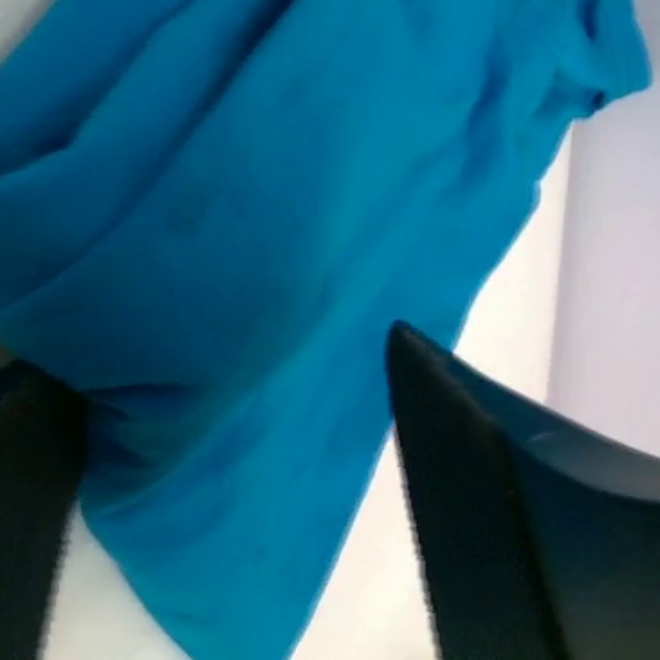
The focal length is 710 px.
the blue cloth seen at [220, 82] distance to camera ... 13.6 cm
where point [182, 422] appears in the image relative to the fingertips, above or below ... below
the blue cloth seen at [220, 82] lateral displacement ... left: 0.4 cm
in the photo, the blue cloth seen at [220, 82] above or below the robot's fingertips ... above
